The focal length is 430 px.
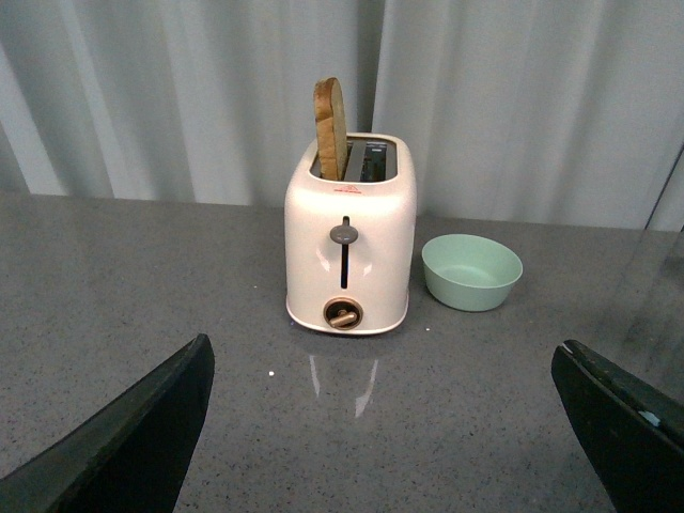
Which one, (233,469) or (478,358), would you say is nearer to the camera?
(233,469)

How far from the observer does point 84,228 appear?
2.176ft

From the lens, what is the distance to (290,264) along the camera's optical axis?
421 millimetres

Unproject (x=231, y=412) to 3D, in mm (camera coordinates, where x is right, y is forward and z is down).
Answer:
(-96, 371, 130)

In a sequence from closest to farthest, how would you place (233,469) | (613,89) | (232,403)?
(233,469) < (232,403) < (613,89)

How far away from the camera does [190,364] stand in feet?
0.28

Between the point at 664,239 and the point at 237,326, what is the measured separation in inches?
26.36

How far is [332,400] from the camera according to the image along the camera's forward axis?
1.264 ft

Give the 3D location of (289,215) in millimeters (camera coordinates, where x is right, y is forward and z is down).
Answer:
(-48, 393, -43)

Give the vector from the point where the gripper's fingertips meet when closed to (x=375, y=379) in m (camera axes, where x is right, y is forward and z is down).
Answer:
(0.024, 0.305, 0.090)

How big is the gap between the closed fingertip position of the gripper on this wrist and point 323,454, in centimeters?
27.1

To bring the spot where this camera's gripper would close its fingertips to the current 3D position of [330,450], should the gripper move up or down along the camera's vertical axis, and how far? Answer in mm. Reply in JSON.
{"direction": "down", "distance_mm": 130}

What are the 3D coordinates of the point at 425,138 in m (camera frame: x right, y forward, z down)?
(0.130, 0.657, -0.192)

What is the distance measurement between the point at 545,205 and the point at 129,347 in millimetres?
643

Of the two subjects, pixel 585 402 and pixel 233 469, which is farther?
pixel 233 469

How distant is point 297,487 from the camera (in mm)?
314

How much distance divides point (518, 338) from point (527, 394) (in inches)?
3.20

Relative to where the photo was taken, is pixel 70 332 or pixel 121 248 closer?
pixel 70 332

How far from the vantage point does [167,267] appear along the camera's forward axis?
56.7cm

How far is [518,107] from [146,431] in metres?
0.67

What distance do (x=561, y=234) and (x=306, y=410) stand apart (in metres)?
0.52

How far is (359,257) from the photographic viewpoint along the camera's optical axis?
15.19 inches

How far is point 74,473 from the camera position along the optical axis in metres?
0.06

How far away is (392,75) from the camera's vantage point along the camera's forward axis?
0.58 metres

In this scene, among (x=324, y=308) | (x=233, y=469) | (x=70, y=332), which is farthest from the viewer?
(x=70, y=332)

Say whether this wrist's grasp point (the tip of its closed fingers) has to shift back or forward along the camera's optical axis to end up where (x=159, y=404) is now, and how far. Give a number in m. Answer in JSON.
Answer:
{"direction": "back", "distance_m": 0.026}

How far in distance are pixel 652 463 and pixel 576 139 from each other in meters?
0.68
